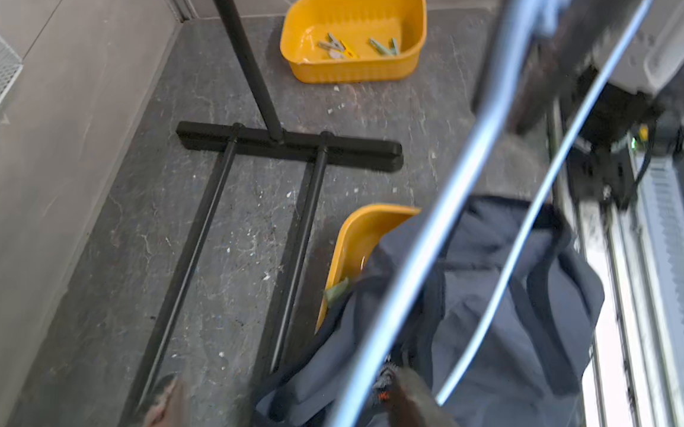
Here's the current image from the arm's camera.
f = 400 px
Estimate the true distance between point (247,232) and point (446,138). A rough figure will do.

Between point (247,232) and point (446,138), the distance is 13 inches.

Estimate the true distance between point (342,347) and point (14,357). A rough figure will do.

Between point (342,347) and point (14,357), the distance is 20 inches.

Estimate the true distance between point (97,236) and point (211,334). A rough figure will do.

Between point (97,236) and point (211,334), the distance is 11 inches.

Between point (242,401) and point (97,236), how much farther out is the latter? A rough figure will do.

Along the optical axis, point (97,236) is offset behind point (242,401) by 5 inches.

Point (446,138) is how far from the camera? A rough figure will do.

Point (446,138) appears at a camera distance of 25 inches.

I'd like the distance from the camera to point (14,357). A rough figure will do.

Point (14,357) lies at roughly 22 inches from the camera.

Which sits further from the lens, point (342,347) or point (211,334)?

Of point (211,334) and point (342,347), the one with the larger depth is point (211,334).

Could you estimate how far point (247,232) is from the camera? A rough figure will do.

The range from the camera to point (247,232) is 24 inches.

